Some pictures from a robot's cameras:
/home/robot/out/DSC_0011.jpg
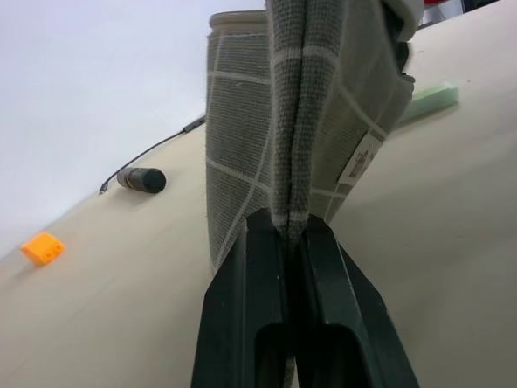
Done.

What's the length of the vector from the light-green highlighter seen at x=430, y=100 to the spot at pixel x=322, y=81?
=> approx 0.256 m
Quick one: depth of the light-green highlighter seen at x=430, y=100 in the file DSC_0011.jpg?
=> Approximately 0.284 m.
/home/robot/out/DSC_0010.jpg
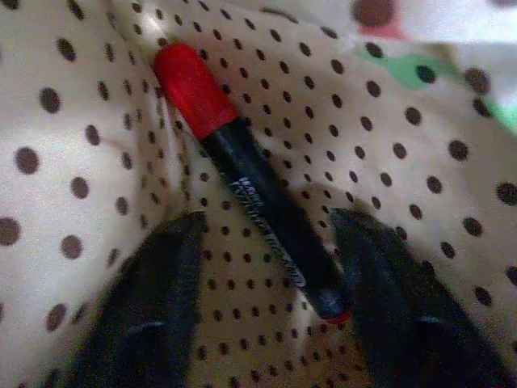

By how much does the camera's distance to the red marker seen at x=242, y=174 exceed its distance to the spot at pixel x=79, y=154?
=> Looks like 0.044 m.
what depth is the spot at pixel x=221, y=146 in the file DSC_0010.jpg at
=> Roughly 0.109 m from the viewpoint.
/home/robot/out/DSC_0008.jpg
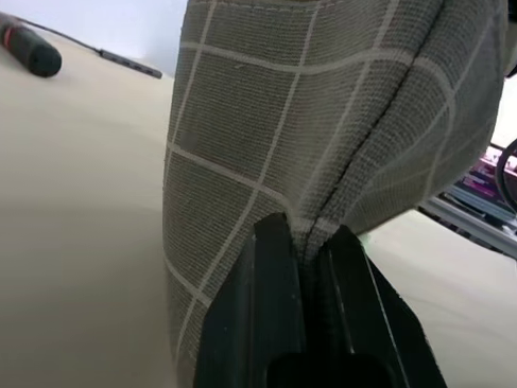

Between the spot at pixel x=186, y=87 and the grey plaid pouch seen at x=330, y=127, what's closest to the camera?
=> The grey plaid pouch seen at x=330, y=127 sits closer.
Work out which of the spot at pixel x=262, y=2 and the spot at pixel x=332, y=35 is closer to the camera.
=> That would be the spot at pixel x=332, y=35.
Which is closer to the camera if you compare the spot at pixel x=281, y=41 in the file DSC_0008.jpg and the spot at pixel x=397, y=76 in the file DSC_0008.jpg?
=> the spot at pixel x=397, y=76 in the file DSC_0008.jpg
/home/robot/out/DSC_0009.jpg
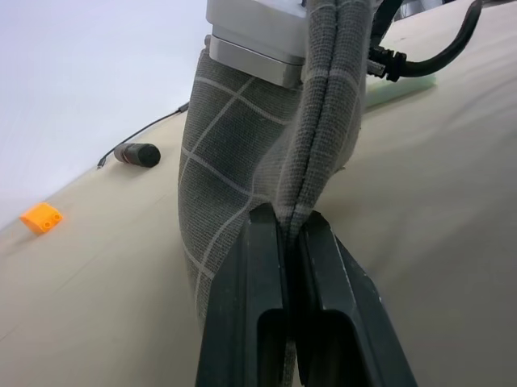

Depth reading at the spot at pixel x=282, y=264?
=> That's 0.066 m.
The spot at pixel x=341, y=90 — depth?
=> 0.075 m.
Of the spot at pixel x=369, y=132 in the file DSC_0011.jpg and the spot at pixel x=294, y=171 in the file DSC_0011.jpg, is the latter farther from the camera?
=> Nope
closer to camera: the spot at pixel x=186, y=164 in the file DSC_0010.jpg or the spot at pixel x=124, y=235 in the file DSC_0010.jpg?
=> That would be the spot at pixel x=124, y=235 in the file DSC_0010.jpg.
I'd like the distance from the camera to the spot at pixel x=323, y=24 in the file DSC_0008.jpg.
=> About 0.107 m from the camera.
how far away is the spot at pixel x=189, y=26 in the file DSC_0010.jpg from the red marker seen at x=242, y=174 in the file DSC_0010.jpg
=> ~0.052 m
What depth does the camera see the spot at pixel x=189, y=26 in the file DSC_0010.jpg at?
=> The spot at pixel x=189, y=26 in the file DSC_0010.jpg sits about 0.106 m away.
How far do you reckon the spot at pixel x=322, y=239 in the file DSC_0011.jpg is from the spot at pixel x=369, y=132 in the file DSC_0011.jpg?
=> My estimate is 0.082 m.
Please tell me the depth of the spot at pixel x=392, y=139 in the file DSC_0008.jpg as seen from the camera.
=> About 0.079 m.
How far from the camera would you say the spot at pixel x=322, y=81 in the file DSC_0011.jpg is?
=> Estimated at 0.070 m.
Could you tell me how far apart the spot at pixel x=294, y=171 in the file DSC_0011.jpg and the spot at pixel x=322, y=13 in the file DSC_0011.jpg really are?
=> Somewhere around 0.032 m.
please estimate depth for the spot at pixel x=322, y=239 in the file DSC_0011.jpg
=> 0.073 m.
